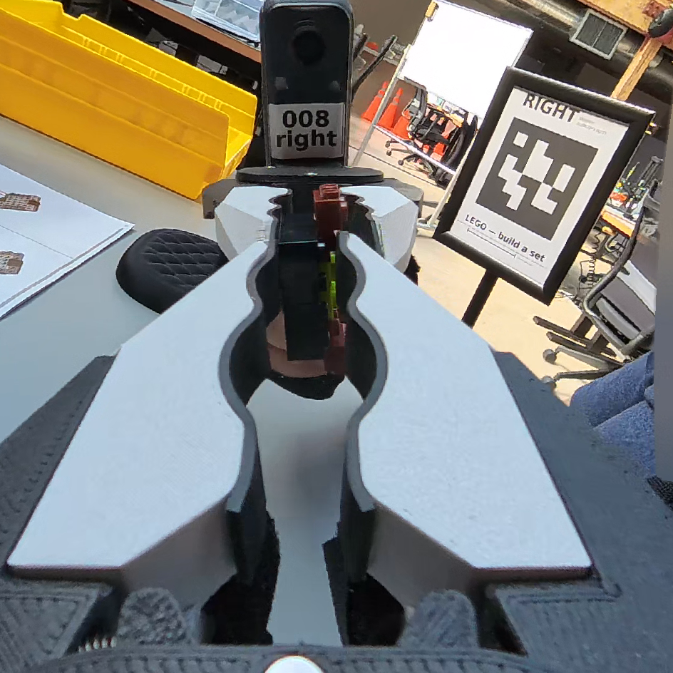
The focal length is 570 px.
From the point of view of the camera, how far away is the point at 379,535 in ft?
0.238

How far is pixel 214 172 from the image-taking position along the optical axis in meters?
0.598

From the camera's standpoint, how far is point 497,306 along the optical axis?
137.10 inches

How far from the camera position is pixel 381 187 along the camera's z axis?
24.8 cm

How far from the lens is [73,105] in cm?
56.4

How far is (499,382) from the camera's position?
0.091 meters

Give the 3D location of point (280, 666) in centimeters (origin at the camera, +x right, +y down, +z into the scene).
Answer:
(-0.5, 3.0, 5.5)

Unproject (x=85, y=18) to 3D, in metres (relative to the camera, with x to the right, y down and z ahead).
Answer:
(-0.324, -0.414, 0.696)

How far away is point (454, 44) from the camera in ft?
13.052

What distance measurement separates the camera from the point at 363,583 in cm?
27.3

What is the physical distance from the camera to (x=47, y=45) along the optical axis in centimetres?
53.5

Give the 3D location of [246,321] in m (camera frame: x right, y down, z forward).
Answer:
(-0.016, -0.003, 0.102)
